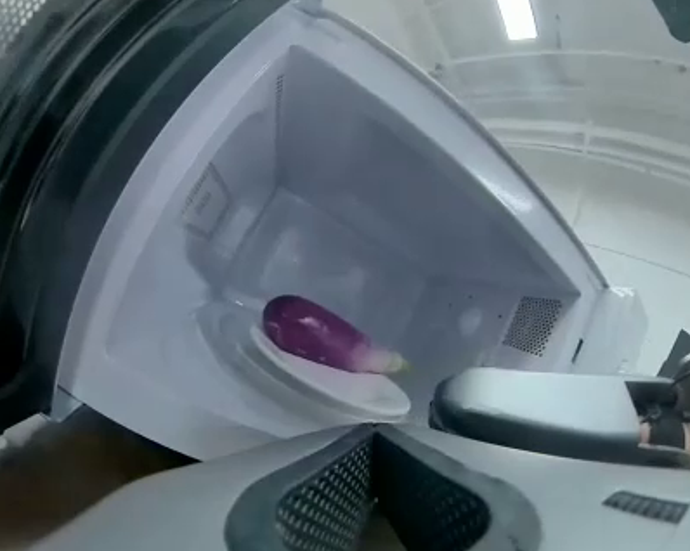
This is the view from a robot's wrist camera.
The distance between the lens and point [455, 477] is 5 cm.
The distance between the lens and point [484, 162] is 14 cm.
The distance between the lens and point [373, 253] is 39 cm.
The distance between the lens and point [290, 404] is 14 cm.
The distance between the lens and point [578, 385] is 7 cm.
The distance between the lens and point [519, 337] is 21 cm.
